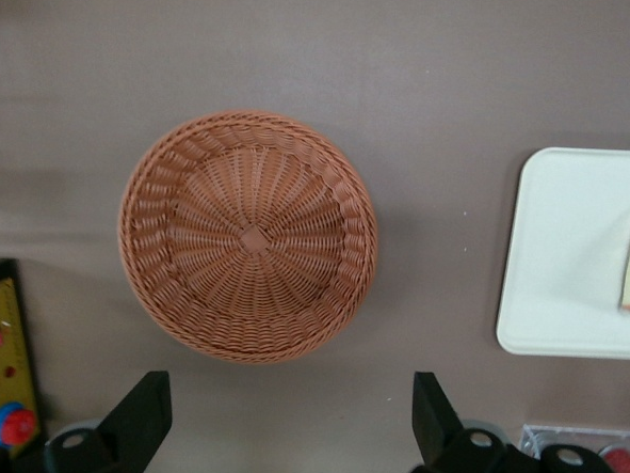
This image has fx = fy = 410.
<question>How much distance separates the camera from the spot at pixel <219, 160>? Tell me briefly.</question>
<answer>49.3cm or so.</answer>
<question>Distance of the spot at pixel <25, 68> from the lens? Tell me briefly.</question>
<answer>Approximately 49.0cm.</answer>
<question>How far off is the spot at pixel <548, 250> from whoever took this picture? Tell me briefly.</question>
<answer>Around 50.9cm.</answer>
<question>How far does the spot at pixel <212, 180> lie from the point of view of this shot? Tell me briefly.</question>
<answer>The spot at pixel <212, 180> sits about 49.9cm away.</answer>
<question>Check whether the distance from the camera to the spot at pixel <470, 383> exceeds 30cm. Write 1 for yes and 0 for no.</question>
<answer>1</answer>
<question>how far away is the spot at pixel <447, 359> from the camera in this shot
Tell me briefly.</question>
<answer>It's 55.2cm away.</answer>
<question>Say the depth of the spot at pixel <510, 431>. Tell me briefly.</question>
<answer>Roughly 57.3cm.</answer>
